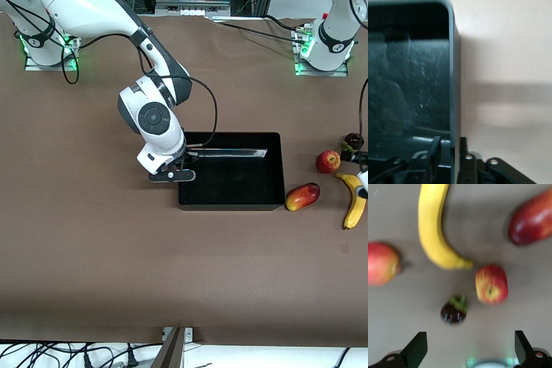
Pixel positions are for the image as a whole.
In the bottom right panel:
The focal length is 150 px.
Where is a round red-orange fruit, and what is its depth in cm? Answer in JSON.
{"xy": [375, 263], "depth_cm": 24.7}
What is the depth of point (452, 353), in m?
0.51
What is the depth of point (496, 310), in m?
0.40
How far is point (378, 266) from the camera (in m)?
0.25
